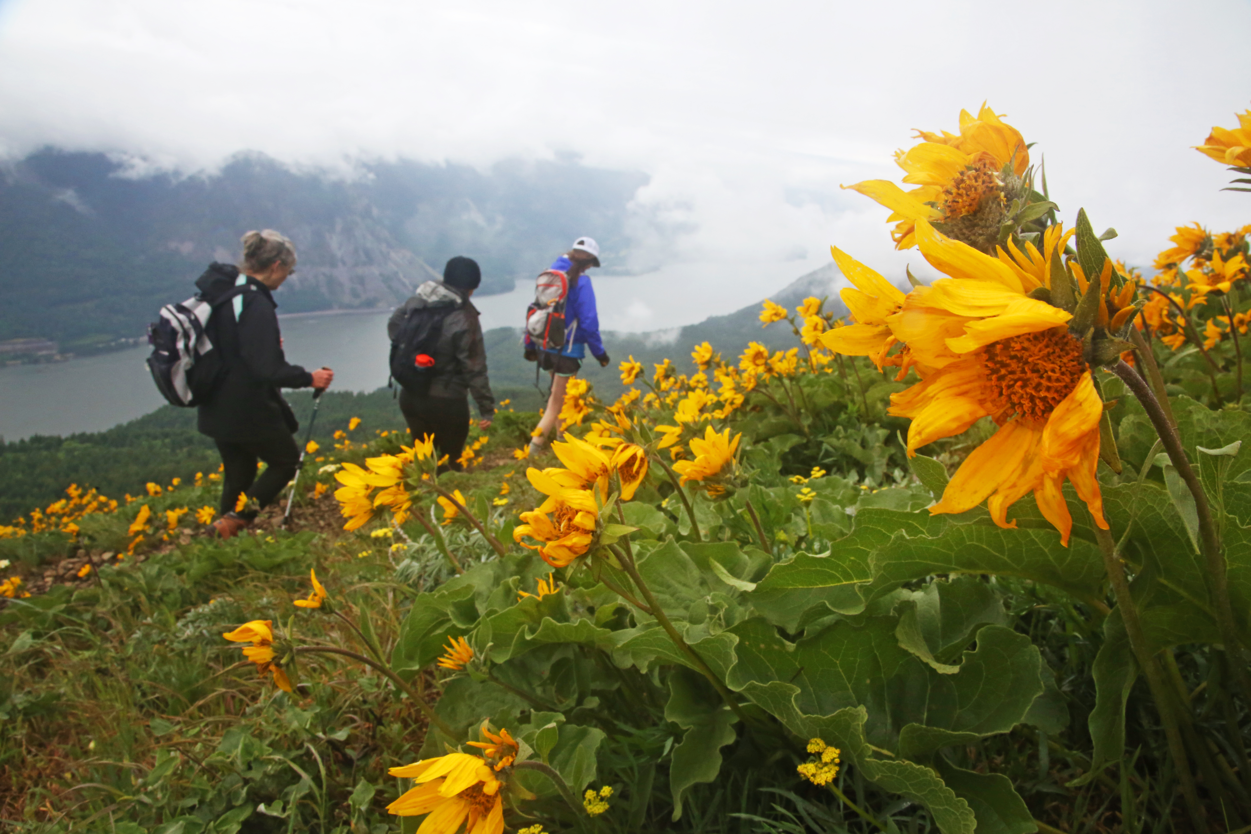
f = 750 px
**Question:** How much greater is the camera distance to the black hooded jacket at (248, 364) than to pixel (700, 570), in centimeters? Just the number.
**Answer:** 240

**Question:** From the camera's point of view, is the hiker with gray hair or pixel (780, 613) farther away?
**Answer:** hiker with gray hair

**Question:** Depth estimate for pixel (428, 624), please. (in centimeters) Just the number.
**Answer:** 148

